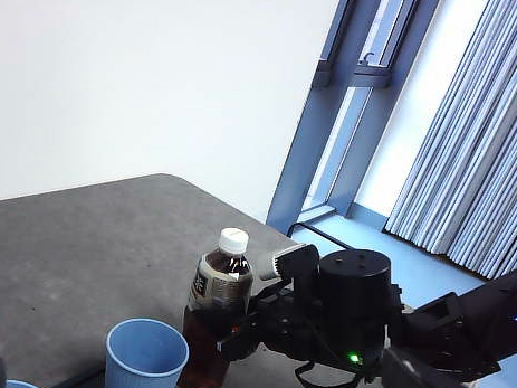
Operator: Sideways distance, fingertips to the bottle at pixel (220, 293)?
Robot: right: 2.7 centimeters
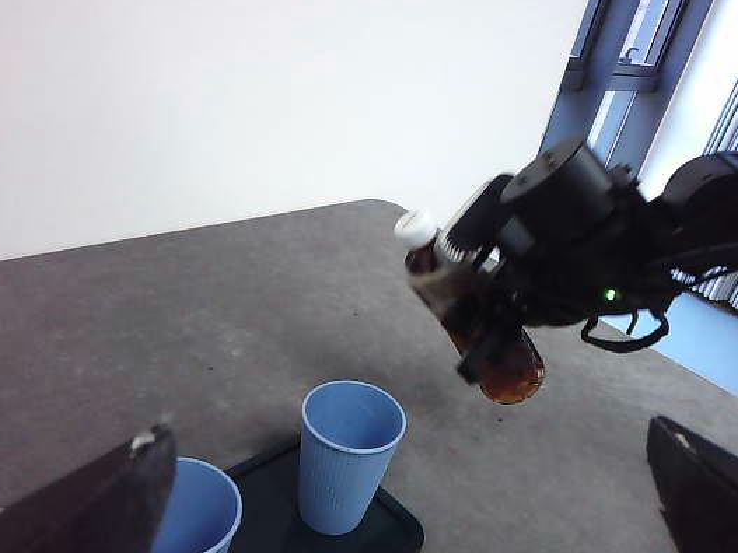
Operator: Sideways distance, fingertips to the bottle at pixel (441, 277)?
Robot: right: 2.1 centimeters
